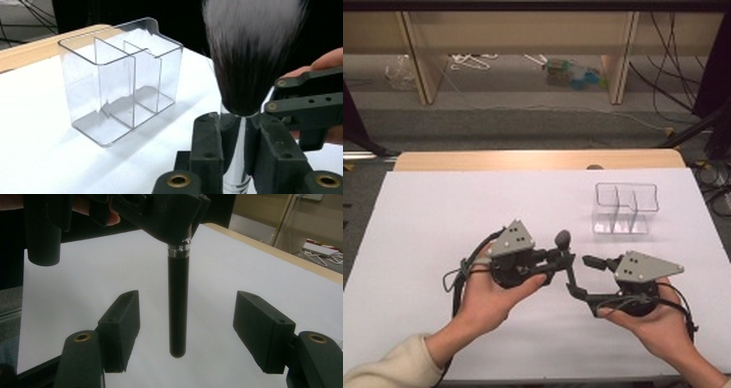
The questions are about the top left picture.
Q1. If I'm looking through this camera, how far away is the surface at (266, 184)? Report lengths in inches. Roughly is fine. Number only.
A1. 3

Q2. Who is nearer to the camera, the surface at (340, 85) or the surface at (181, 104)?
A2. surface at (340, 85)

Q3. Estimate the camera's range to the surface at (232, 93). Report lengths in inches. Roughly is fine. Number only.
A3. 3

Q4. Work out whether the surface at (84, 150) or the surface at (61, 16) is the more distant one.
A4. surface at (61, 16)

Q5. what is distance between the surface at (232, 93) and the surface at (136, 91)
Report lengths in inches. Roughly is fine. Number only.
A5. 10

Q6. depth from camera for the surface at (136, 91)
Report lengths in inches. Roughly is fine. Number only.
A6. 12

